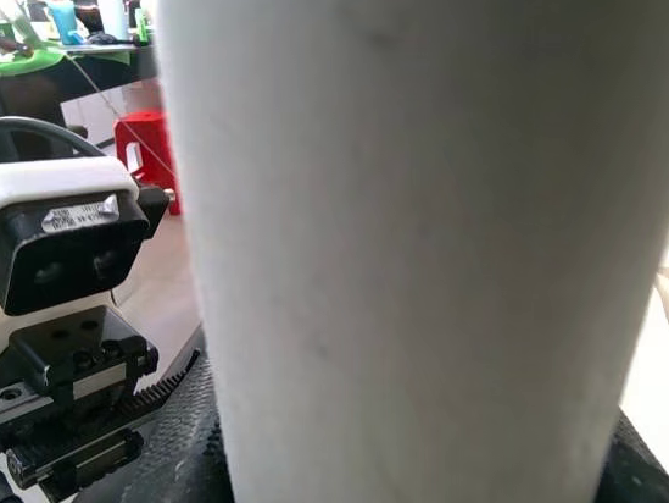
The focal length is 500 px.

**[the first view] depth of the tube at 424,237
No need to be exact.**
Roughly 46 mm.

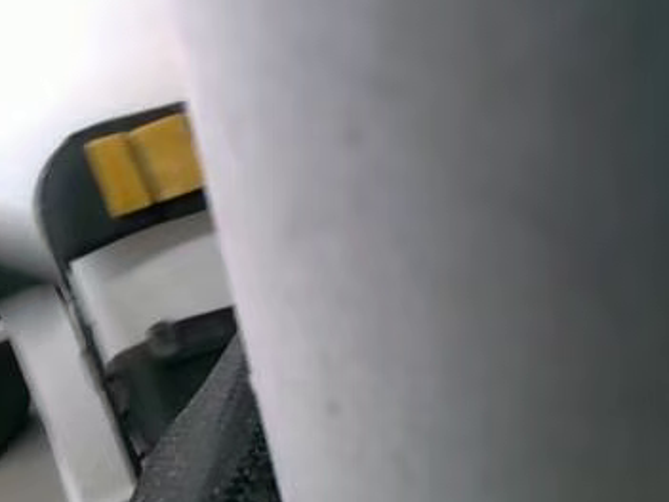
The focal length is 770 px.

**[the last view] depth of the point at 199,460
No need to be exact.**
Roughly 74 mm.

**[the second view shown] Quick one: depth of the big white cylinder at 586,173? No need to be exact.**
Roughly 47 mm.

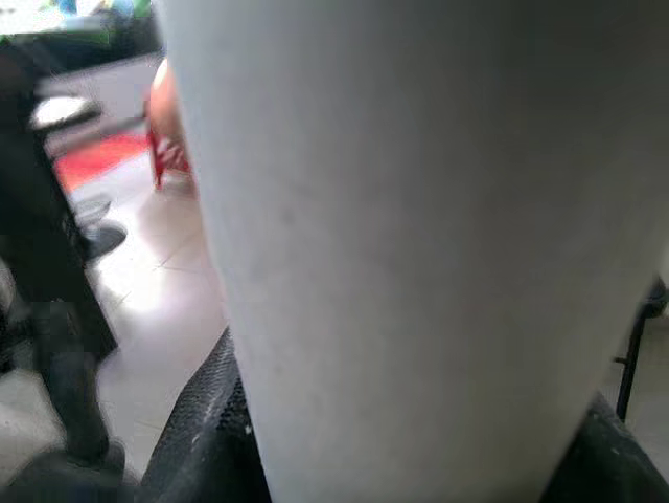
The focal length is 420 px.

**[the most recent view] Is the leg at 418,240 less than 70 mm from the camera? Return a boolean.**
True

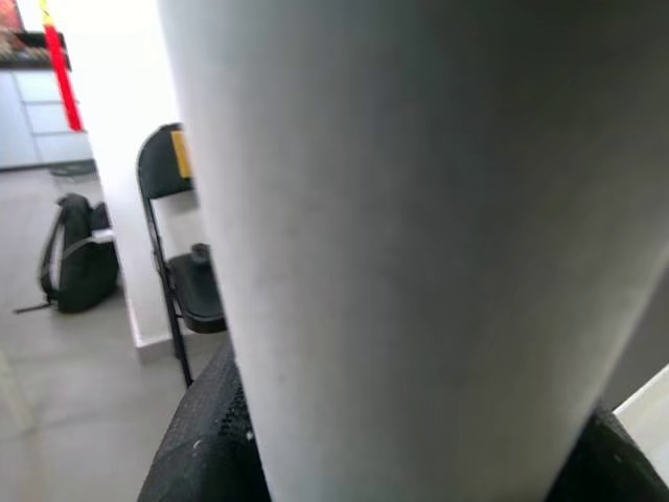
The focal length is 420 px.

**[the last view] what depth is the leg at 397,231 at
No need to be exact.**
Roughly 47 mm.

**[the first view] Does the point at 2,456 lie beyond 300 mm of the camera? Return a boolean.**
False

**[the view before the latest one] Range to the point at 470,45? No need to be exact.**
Roughly 40 mm.

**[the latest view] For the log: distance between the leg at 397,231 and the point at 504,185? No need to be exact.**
Roughly 12 mm.

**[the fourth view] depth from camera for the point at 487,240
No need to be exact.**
Roughly 46 mm.

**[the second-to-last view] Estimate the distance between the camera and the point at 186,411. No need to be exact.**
Roughly 64 mm.

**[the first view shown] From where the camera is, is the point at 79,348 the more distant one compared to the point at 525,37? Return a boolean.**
True

